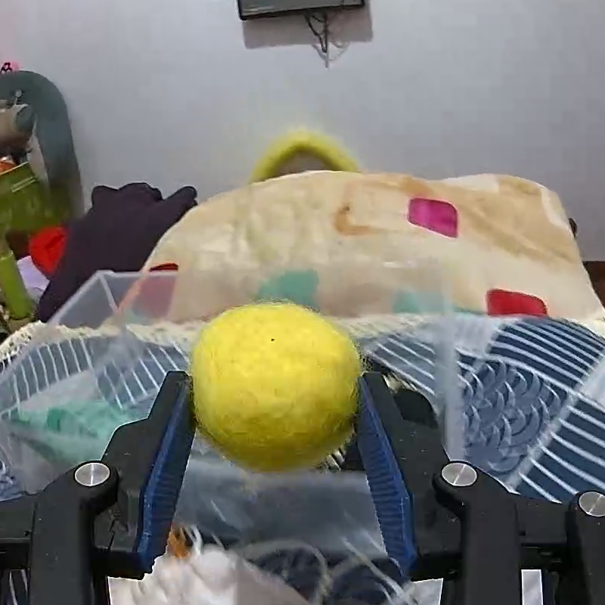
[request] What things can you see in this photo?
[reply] I can see a fuzzy yellow ball, two black and blue gripper jaws, a clear plastic container, a cream blanket with colored patches, a blue and white patterned cloth, a dark pillow-like bundle and a pale wall.
[request] Would you mind estimating how wide the yellow felt ball located at (277, 385) is?
[reply] approx. 4.2 centimetres
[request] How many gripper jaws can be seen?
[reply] There are two gripper jaws.
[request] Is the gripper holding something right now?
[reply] Yes, it is.
